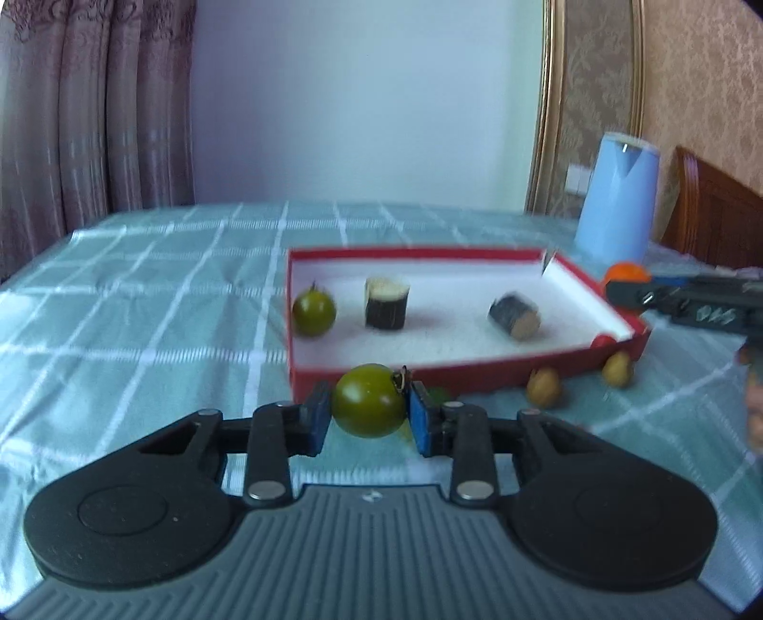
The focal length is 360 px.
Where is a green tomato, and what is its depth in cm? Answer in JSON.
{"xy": [368, 399], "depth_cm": 13.6}
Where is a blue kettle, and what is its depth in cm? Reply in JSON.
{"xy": [618, 196], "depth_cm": 49.4}
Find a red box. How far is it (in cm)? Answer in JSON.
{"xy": [482, 370], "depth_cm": 21.3}
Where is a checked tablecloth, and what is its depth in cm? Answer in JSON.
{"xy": [119, 305], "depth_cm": 28.6}
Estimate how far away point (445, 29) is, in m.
0.902
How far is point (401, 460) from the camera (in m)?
0.180
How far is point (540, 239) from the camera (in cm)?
58.9
